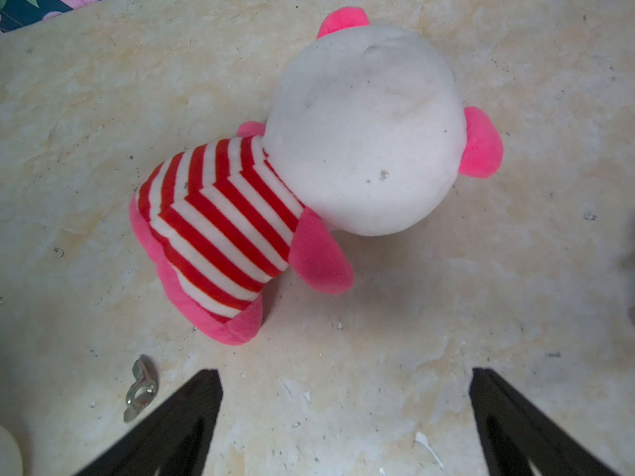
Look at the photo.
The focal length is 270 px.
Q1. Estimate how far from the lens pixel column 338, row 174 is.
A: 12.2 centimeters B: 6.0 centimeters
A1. A

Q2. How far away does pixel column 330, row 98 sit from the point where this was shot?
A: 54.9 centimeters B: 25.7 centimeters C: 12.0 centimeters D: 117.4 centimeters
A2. C

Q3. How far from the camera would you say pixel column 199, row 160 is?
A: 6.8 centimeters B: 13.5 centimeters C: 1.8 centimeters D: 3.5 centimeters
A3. B

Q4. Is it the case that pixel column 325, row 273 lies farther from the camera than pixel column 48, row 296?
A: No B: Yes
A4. A

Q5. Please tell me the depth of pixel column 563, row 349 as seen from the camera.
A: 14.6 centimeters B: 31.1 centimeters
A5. A

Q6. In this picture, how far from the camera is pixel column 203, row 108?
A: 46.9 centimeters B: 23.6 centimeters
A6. B

